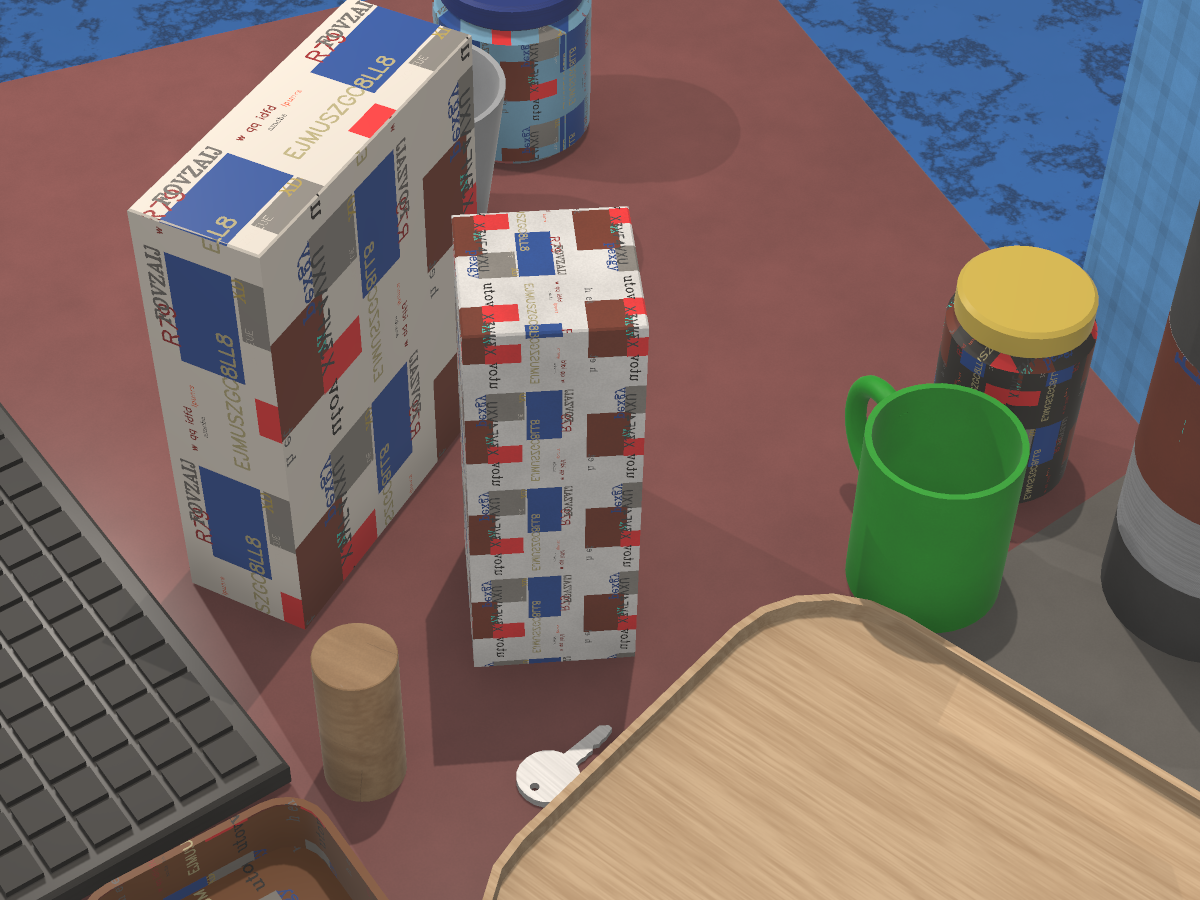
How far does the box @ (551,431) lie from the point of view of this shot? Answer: It's 33.5 inches away.
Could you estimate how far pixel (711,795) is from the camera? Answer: Roughly 35.4 inches.
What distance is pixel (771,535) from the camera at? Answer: 39.6 inches or so.
